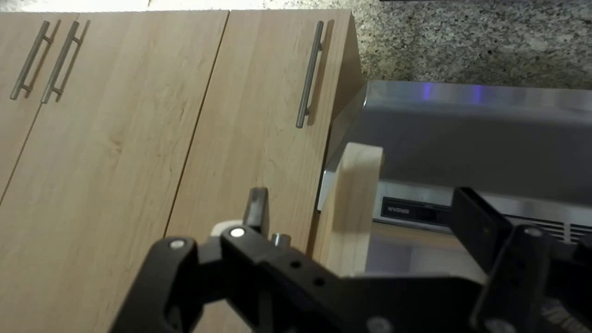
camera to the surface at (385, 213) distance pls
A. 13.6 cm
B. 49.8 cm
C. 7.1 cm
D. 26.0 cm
B.
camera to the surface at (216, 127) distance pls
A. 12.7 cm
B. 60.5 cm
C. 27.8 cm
B.
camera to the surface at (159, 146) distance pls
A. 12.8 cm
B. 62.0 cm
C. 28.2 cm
B.
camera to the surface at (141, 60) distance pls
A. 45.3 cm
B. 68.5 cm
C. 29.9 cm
B.
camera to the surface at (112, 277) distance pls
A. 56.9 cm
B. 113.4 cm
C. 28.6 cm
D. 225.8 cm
A.
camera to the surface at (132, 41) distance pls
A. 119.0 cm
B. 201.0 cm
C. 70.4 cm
C.
